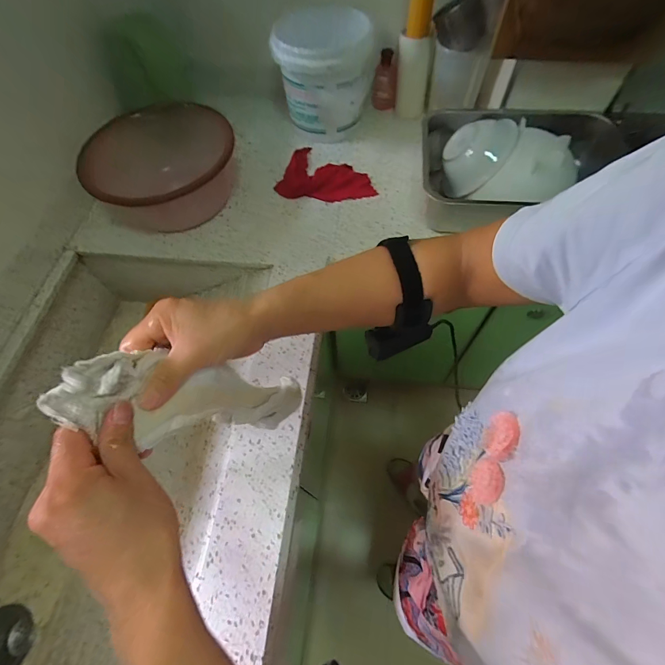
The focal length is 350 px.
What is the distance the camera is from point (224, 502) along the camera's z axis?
0.50 metres

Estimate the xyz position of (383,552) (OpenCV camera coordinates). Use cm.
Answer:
(15.0, 64.7, 103.5)

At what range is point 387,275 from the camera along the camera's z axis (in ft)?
1.03

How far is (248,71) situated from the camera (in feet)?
3.29

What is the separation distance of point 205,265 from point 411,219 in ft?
1.46

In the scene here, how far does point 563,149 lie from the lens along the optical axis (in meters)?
0.64

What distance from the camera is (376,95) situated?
88.2 centimetres

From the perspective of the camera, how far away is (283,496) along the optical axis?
1.659 ft

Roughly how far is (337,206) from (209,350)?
23.04 inches

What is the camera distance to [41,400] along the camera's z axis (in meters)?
0.22

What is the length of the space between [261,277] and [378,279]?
0.46 meters

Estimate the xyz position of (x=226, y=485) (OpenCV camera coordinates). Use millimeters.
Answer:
(-154, 224, 514)

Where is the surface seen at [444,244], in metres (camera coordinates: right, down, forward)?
(0.105, -0.082, 0.328)

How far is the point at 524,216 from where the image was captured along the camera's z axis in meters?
0.28

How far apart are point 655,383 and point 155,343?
1.028ft

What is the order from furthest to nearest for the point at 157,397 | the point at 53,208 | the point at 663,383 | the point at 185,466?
the point at 53,208
the point at 185,466
the point at 157,397
the point at 663,383

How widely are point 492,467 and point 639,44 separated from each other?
2.867ft

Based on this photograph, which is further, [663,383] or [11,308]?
[11,308]

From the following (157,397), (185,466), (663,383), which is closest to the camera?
(663,383)

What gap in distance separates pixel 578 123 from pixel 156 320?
929 millimetres

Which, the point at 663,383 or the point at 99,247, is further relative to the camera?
the point at 99,247

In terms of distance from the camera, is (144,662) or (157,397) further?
(157,397)

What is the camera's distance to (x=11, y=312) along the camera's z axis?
644 mm
